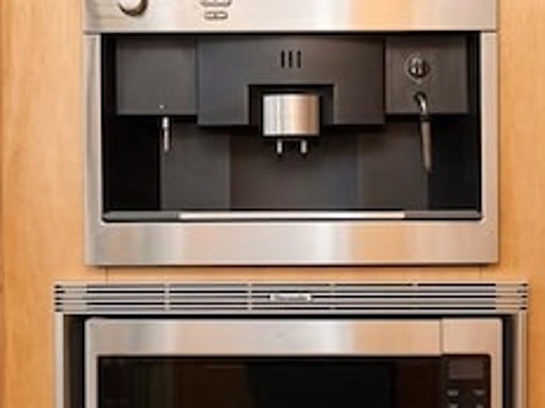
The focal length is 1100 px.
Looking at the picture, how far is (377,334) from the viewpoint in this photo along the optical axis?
1655 mm

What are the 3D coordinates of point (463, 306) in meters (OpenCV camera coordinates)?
(0.29, 0.16, 1.66)

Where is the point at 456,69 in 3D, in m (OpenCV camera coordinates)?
(0.29, -0.21, 1.71)

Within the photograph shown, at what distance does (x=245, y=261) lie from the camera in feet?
5.47

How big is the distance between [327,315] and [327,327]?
0.06ft

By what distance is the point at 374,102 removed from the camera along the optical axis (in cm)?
173

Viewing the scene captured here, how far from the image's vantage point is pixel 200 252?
167cm

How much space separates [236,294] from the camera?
5.48 feet

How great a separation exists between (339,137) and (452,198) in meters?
0.21

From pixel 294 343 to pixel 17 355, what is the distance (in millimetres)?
426

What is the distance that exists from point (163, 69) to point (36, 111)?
205mm

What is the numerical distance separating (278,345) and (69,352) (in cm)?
32

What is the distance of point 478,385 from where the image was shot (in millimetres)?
1657

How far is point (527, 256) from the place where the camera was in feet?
5.47

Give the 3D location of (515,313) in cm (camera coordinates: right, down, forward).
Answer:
(37, 17, 166)

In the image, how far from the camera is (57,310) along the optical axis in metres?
1.69

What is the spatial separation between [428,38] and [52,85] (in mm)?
586

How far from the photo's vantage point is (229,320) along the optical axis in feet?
5.47
